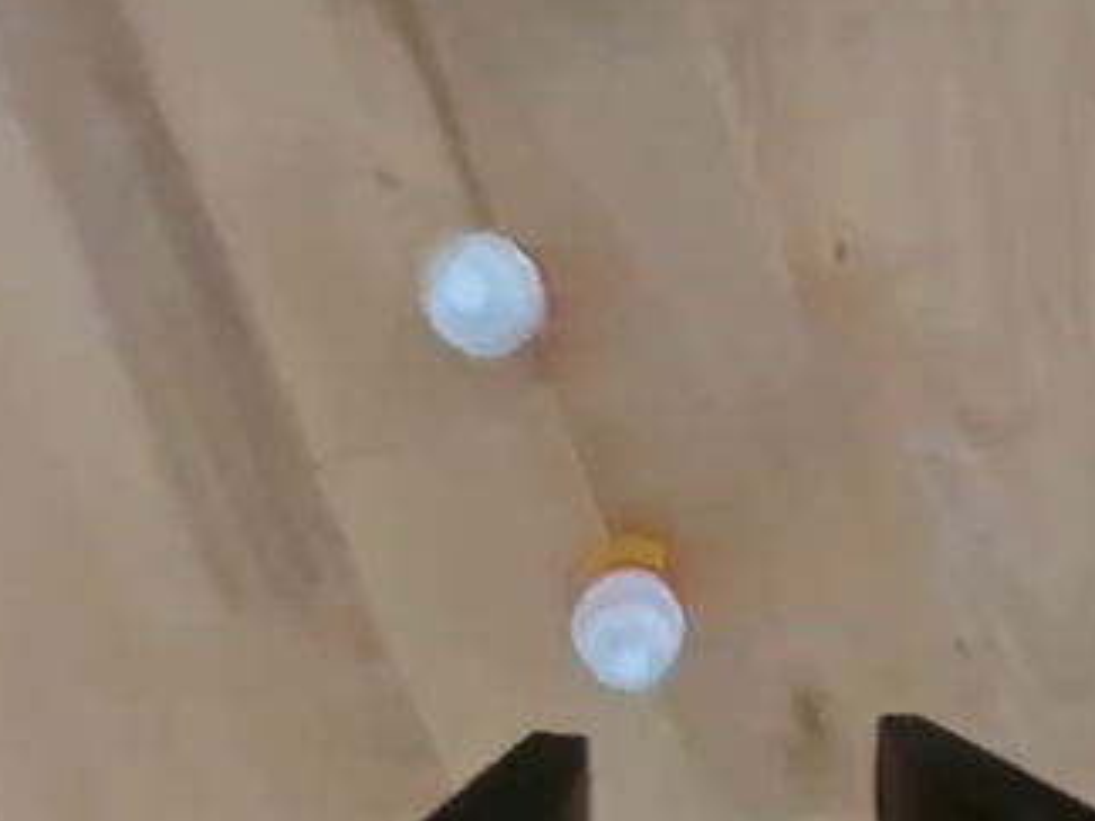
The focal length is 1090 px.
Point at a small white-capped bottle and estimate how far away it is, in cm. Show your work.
Location: (484, 305)
Edge pixels: (427, 297), (545, 297)
Span in pixels = 545 - 427 = 118 px
Real span ~ 1.7 cm
Distance from the camera = focal length * real span / span in pixels = 1090 * 1.7 / 118 = 15.7 cm
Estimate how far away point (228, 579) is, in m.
0.203
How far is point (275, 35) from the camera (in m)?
0.183
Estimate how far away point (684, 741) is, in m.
0.209
